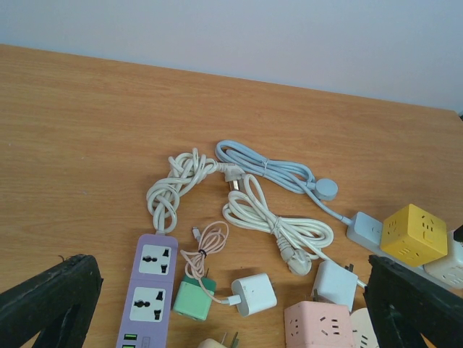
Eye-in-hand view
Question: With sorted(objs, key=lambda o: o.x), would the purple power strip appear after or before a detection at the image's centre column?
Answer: before

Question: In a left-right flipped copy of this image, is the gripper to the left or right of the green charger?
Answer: left

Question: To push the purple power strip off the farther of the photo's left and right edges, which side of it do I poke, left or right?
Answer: left

